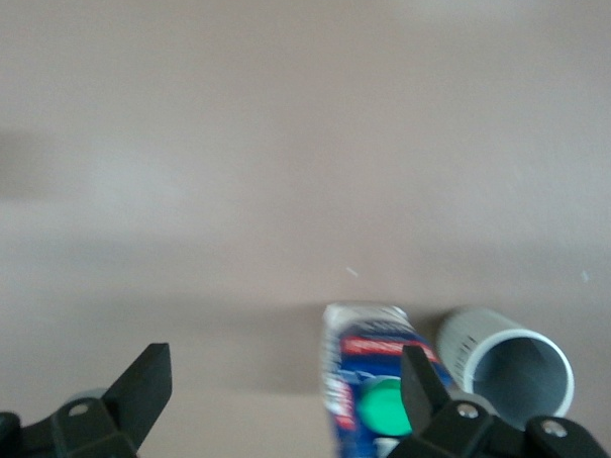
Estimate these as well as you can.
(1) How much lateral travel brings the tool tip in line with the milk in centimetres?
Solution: right: 5 centimetres
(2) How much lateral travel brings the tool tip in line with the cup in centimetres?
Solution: right: 21 centimetres
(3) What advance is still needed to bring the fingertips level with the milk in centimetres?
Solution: approx. 8 centimetres
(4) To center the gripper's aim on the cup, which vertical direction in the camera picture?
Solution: down
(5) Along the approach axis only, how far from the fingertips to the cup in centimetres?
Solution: approx. 20 centimetres
